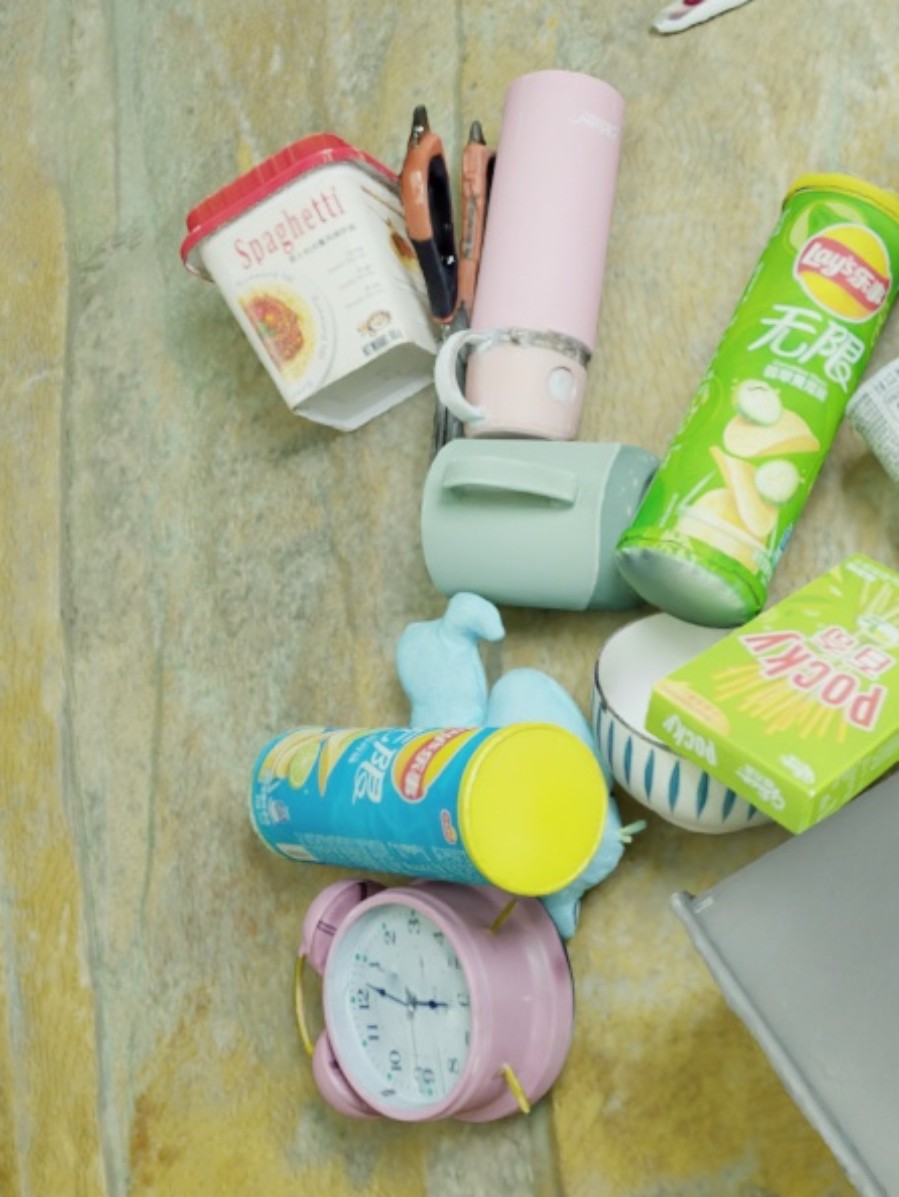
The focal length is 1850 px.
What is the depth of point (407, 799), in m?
0.807
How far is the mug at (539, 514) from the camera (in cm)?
89.0
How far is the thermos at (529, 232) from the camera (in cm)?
95.6
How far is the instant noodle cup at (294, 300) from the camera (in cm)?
99.4
